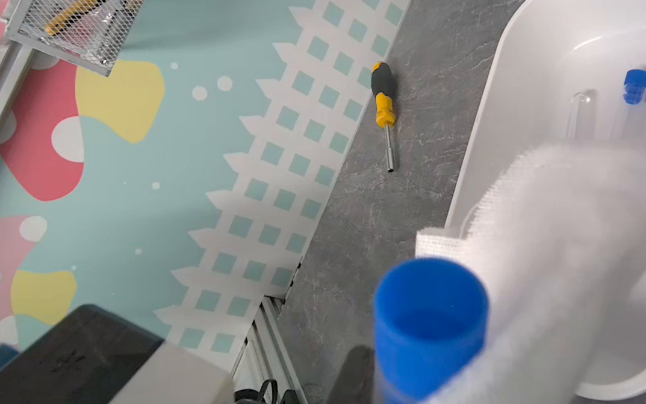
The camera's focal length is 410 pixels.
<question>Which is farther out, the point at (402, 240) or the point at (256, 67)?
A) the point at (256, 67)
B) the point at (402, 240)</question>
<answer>A) the point at (256, 67)</answer>
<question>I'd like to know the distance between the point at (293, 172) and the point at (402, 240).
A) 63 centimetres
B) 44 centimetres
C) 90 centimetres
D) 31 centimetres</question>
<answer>D) 31 centimetres</answer>
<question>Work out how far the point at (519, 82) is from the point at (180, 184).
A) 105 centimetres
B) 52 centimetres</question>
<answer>B) 52 centimetres</answer>
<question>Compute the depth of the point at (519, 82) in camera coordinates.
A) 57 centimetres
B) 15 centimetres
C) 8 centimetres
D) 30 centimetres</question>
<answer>D) 30 centimetres</answer>
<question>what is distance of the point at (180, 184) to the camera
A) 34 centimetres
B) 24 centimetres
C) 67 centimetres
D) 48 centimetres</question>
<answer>C) 67 centimetres</answer>
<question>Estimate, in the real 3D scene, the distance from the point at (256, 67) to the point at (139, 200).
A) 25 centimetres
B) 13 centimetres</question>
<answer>A) 25 centimetres</answer>
